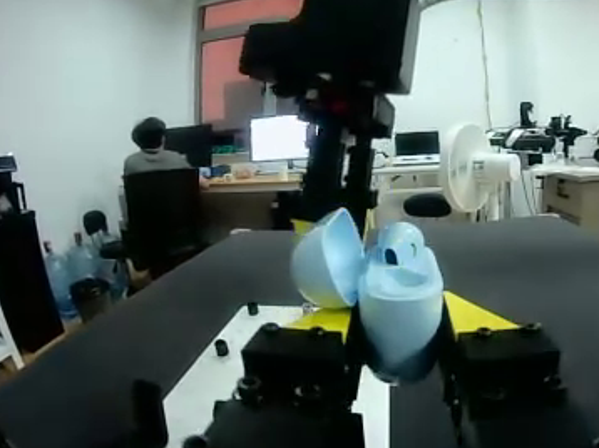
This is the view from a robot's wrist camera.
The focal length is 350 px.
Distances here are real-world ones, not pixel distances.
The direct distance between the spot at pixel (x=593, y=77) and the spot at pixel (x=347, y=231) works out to 3.0 metres.
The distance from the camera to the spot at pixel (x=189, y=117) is 3.3 metres.
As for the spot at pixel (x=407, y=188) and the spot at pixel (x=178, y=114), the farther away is the spot at pixel (x=178, y=114).
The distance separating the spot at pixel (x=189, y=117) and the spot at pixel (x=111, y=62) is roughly 1.1 metres.
